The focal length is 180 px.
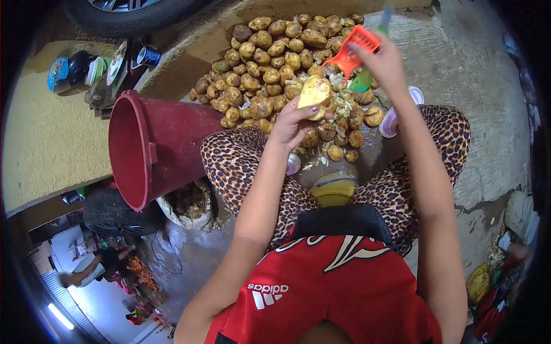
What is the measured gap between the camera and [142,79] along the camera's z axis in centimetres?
59.5

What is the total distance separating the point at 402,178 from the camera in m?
0.286

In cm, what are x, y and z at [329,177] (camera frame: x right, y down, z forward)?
(24.5, 3.0, 76.6)

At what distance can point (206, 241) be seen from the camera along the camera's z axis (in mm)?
1136

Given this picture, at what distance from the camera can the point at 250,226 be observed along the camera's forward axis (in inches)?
13.24

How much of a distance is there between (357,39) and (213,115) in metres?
0.675

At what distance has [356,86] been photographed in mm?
595

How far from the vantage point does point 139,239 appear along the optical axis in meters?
1.423

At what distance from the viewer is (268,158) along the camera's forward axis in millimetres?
340

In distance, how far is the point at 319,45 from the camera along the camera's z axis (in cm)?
51.3

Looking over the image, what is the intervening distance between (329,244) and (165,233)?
1.570 meters

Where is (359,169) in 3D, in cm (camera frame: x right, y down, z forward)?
(37.0, -0.7, 71.0)

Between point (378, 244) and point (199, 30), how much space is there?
2.622ft

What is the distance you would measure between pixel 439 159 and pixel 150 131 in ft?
2.240

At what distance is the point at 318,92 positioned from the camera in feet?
0.919

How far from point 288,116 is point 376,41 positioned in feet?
0.667

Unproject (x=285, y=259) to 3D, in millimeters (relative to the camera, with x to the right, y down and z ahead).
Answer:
(16, 132, 239)

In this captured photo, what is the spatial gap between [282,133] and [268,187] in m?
0.106
